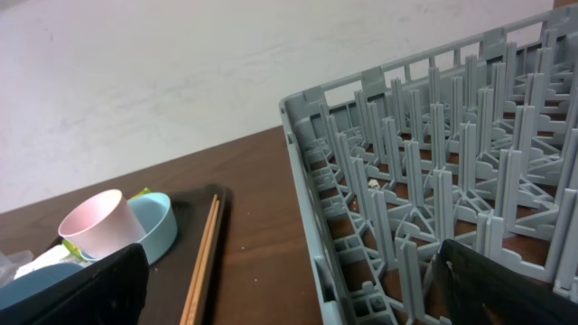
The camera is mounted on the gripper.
The camera is separated from point (507, 264) by 23 centimeters.
Point (265, 280) sits 30 centimeters from the camera.
In this image, the depth of point (178, 116) is roughly 60 centimeters.
The distance separating point (438, 182) and point (172, 129) is roughly 53 centimeters.
From where the picture was taken, point (41, 95) is about 56 centimeters away.
The distance from the camera to point (74, 176) is 65 centimeters.
